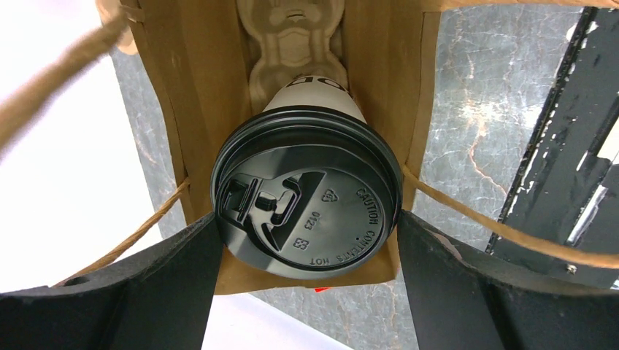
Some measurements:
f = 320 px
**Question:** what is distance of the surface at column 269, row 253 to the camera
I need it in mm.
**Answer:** about 146 millimeters

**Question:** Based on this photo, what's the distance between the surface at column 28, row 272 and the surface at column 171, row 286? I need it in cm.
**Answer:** about 75.9 centimeters

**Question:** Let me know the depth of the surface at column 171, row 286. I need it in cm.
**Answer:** about 8.9 centimeters

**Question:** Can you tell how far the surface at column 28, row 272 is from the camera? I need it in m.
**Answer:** about 0.616 meters

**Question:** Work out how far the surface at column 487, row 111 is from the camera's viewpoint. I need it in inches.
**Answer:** about 12.7 inches

